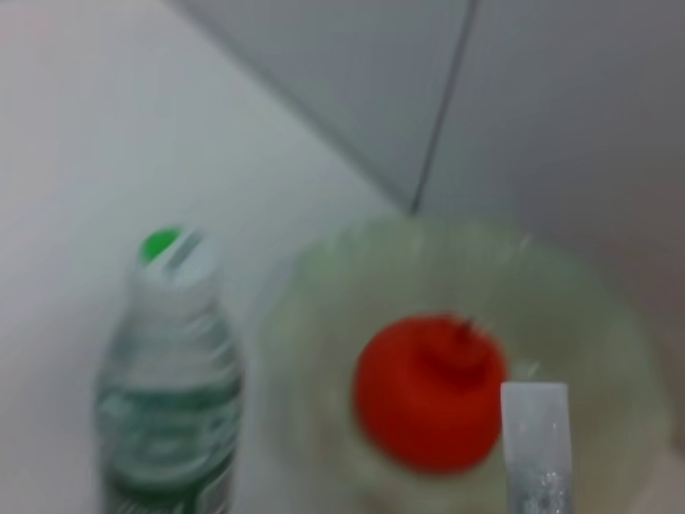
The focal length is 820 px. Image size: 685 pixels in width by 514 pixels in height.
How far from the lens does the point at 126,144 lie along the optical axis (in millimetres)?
612

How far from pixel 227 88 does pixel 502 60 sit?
0.277m

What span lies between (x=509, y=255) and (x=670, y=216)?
104 mm

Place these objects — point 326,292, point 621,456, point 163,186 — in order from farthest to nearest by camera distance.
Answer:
point 163,186 → point 326,292 → point 621,456

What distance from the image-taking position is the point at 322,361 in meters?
0.461

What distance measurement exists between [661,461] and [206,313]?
30.7cm

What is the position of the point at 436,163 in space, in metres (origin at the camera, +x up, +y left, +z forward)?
(0.064, -0.064, 0.561)

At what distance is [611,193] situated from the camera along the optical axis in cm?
45.6

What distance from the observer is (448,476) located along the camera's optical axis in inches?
17.12

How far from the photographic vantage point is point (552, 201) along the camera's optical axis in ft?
1.612

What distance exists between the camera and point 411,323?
43.9cm

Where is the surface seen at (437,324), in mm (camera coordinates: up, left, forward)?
(-35, -49, 426)

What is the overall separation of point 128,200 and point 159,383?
0.950 feet

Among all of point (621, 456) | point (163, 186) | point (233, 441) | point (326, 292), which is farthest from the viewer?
point (163, 186)

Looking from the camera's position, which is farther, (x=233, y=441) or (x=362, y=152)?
(x=362, y=152)

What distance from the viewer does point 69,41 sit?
27.57 inches

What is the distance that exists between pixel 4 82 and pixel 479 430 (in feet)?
1.509

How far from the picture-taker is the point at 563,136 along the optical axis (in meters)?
0.467

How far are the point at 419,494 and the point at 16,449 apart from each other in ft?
0.676

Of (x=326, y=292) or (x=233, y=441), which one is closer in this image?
(x=233, y=441)

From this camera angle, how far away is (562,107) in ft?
1.513

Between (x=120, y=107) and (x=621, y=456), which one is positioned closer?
(x=621, y=456)

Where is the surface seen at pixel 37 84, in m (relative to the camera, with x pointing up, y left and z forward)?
(0.135, 0.240, 0.649)
